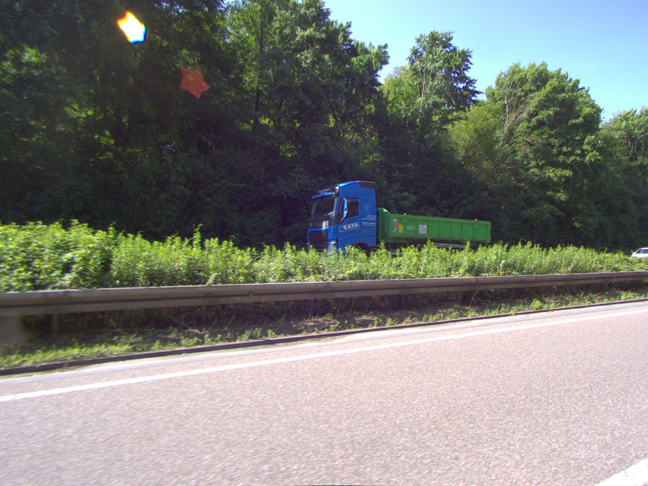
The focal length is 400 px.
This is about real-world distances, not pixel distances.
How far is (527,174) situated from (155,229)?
32959 millimetres

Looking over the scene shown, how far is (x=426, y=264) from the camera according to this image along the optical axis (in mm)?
9219

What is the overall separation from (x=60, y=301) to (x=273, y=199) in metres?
23.0

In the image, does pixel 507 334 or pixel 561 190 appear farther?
pixel 561 190

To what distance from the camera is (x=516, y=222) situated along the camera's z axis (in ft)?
120

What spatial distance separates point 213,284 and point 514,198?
36.0 meters

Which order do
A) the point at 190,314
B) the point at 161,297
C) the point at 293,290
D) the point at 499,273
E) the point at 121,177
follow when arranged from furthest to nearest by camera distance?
the point at 121,177 > the point at 499,273 > the point at 293,290 > the point at 190,314 > the point at 161,297

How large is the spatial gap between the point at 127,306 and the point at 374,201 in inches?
484

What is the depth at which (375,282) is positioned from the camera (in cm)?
788

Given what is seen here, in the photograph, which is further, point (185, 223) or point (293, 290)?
point (185, 223)

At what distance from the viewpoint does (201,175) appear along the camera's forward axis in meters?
22.8

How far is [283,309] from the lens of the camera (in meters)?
7.34

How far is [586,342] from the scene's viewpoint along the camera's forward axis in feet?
20.7

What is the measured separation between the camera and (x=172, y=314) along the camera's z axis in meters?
6.55

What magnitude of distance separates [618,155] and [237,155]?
52.2 m

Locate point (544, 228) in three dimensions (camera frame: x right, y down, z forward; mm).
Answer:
(21987, -1378, 39083)

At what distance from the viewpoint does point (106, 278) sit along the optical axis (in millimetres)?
6191

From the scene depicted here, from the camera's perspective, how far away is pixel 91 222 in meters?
20.8

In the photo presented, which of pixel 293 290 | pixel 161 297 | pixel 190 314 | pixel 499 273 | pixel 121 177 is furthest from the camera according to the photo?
pixel 121 177

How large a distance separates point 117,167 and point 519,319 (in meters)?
21.5

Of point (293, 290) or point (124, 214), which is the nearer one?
point (293, 290)

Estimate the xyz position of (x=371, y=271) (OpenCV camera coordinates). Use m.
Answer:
(1.00, 0.58, 8.27)

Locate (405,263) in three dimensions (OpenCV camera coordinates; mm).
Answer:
(1863, 440, 9007)
